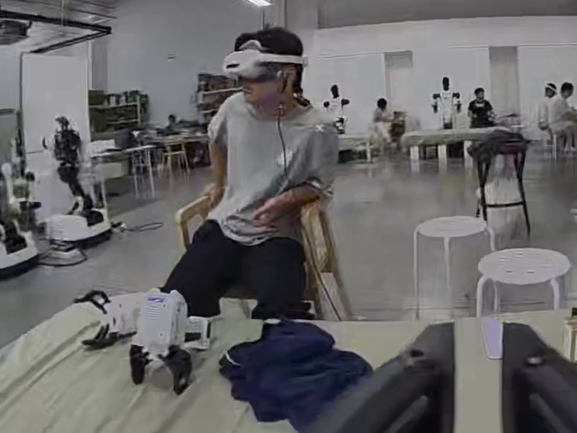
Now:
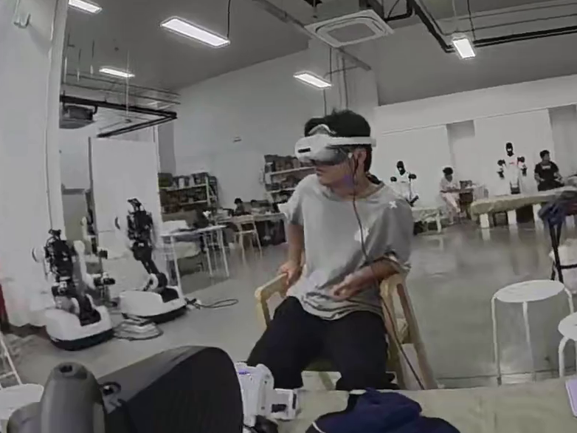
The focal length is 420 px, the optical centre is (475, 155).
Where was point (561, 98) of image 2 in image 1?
[503, 38]
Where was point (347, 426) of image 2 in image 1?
[260, 357]
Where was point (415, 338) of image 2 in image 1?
[334, 268]
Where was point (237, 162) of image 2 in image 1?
[170, 81]
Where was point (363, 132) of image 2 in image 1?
[295, 51]
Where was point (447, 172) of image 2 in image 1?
[381, 102]
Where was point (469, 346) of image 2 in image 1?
[389, 279]
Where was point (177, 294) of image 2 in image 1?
[102, 217]
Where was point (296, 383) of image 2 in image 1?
[213, 310]
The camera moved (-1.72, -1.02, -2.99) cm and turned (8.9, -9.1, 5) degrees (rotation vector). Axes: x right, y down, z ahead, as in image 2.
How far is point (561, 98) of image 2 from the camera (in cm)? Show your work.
Match in image 1: (503, 38)
Lens distortion: small
With the camera's turn undone = (503, 38) rotated by (-8.9, 9.1, -5) degrees = (562, 99)
Parallax in x = 562 - 561 = 1 px, too small to triangulate
Depth ~ 844.0 cm
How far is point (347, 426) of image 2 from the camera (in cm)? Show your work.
Match in image 1: (260, 357)
Lens distortion: too large to triangulate
Depth ~ 68.8 cm
